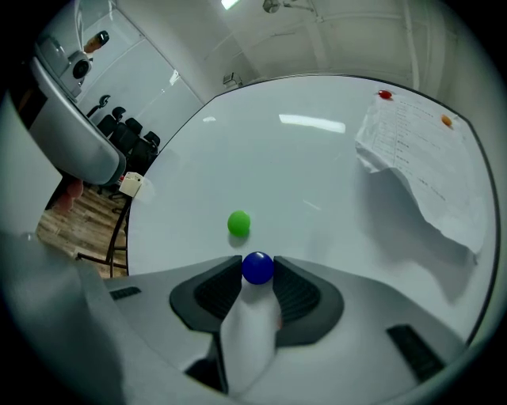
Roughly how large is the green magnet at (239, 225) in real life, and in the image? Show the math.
Physical size ≈ 3.0 cm
Edges: (239, 210), (239, 237)
Apparent size = 237 - 210 = 27 px
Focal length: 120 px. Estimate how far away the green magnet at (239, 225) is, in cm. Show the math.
Depth = focal length · physical size / apparent size = 120 · 3.0 / 27 = 13.3 cm
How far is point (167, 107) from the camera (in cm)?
164.0
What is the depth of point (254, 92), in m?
0.345
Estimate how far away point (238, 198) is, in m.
0.157
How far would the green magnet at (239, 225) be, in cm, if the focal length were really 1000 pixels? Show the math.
Depth = focal length · physical size / apparent size = 1000 · 3.0 / 27 = 111.1 cm
